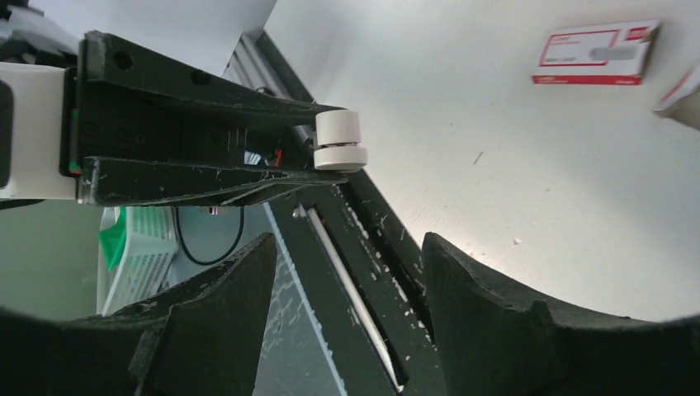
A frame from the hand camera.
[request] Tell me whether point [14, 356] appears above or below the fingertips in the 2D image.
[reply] below
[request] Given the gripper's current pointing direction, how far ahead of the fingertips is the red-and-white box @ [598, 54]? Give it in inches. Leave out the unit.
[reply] 5.5
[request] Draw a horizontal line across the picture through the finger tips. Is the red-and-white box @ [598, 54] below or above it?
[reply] above
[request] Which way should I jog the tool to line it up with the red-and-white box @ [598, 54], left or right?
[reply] right
